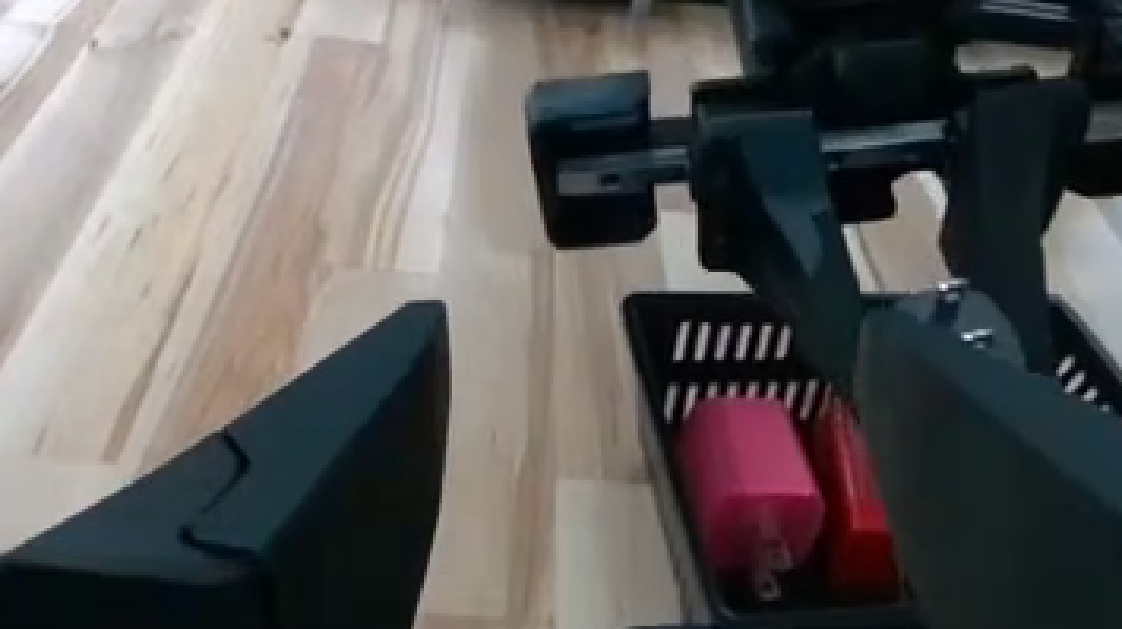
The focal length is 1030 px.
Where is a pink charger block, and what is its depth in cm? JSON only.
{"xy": [750, 482], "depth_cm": 29.3}
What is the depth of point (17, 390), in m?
0.327
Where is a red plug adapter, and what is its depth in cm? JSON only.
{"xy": [861, 535], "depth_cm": 29.6}
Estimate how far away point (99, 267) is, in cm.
37.7
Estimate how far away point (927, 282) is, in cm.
44.1
